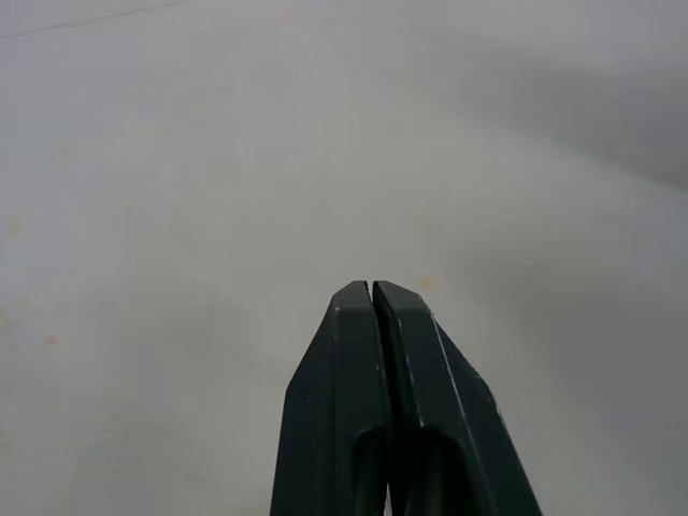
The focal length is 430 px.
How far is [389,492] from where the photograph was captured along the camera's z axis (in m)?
0.064

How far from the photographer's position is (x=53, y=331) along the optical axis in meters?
0.151

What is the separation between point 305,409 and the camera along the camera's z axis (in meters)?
0.061

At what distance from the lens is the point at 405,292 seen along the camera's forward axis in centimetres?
8.5

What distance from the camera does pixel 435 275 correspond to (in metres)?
0.149

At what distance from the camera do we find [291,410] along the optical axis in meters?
0.061

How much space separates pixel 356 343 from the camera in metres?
0.069

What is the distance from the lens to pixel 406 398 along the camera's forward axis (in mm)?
62
